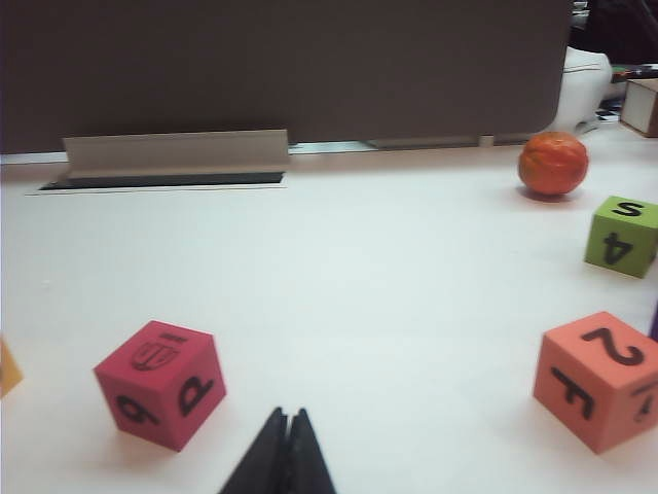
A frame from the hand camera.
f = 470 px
Looking at the orange block @ (600, 381) and the green block @ (623, 235), the one lying farther from the gripper's fingertips is the green block.
Relative to the red block @ (162, 383), the gripper is on the right.
Camera depth of the red block @ (162, 383) relative to the green block @ (623, 235): closer.
